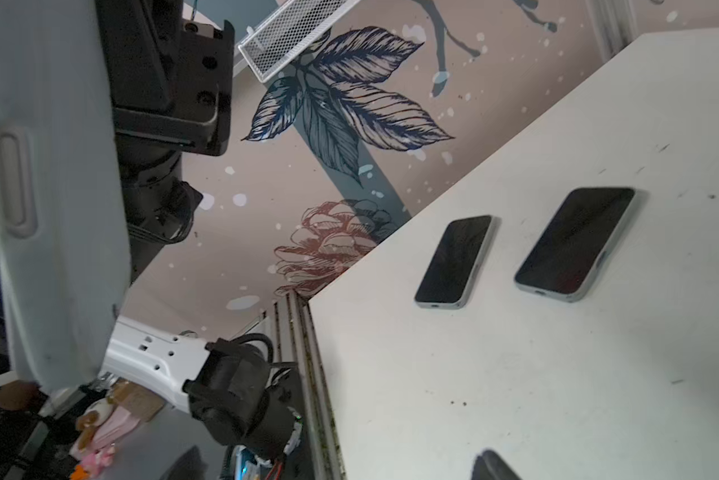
11 cm of clearance, enough for the phone near [574, 244]? Answer yes or no.
yes
